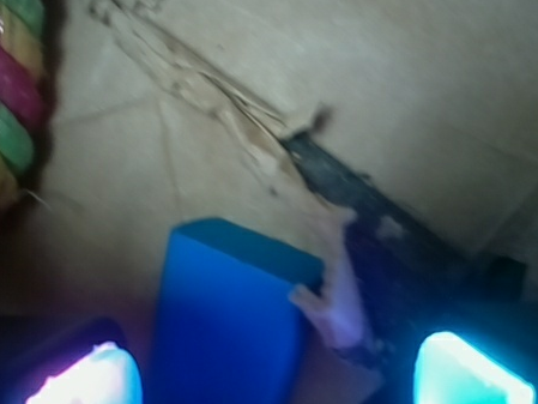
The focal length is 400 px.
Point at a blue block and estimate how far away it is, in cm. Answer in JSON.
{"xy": [228, 341], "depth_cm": 8.5}
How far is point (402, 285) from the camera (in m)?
0.09
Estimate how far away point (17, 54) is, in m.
0.09
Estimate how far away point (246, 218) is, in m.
0.10
